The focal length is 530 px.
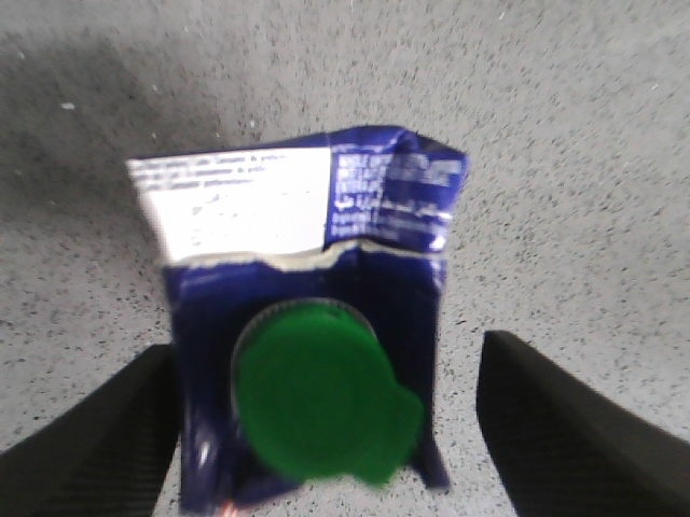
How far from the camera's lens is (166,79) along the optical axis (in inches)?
12.32

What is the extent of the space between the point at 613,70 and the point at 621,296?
0.14 metres

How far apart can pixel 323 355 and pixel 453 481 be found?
226 mm

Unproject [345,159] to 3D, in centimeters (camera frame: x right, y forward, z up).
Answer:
(0.0, 10.9, 1.5)

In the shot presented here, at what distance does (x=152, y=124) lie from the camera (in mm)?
308

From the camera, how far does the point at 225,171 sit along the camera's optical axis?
0.10 m

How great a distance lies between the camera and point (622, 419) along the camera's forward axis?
0.08m

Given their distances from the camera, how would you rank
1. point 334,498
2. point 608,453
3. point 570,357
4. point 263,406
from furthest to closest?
1. point 570,357
2. point 334,498
3. point 263,406
4. point 608,453

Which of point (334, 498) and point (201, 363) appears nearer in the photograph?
point (201, 363)

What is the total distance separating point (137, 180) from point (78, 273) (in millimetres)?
223

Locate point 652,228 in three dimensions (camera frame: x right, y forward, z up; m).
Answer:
(0.185, 0.321, 0.004)

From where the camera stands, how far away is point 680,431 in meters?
0.30

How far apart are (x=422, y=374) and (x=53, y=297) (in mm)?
254

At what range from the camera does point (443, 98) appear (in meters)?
0.32

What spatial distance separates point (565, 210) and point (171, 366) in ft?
0.89

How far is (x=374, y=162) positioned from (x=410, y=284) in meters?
0.03

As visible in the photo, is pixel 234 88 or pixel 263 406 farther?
pixel 234 88

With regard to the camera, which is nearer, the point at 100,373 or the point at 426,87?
the point at 100,373

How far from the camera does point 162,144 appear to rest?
0.31 m

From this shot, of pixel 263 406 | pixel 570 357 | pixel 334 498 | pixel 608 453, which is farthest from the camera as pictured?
pixel 570 357

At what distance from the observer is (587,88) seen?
33.2cm

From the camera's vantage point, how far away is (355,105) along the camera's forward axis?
0.32 metres

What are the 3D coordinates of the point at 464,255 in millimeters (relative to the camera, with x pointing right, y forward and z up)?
(70, 311, -12)
